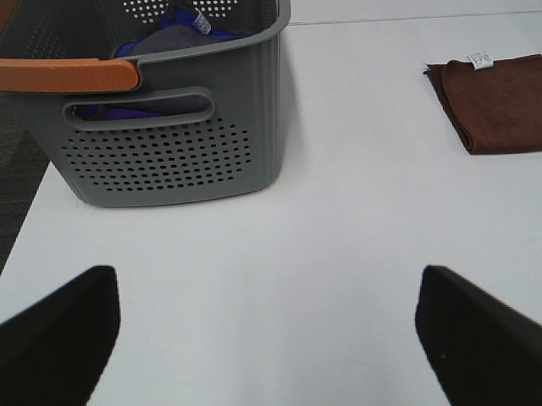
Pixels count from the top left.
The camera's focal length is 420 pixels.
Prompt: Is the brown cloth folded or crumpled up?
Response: Neatly folded

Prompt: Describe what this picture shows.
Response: A grey plastic basket with an orange handle and blue and dark fabric inside stands on a white surface, with a brown cloth at the upper right and two dark gripper fingers at the bottom corners.

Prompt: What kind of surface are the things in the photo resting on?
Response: They are resting on a smooth, plain white surface.

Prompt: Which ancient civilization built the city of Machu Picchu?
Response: Machu Picchu was built by the Inca civilization.

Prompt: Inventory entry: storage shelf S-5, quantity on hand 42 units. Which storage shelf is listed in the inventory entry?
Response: The listed storage shelf is S-5.

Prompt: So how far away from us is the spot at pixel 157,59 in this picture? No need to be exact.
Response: 0.31 metres

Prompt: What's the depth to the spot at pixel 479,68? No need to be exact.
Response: 0.56 metres

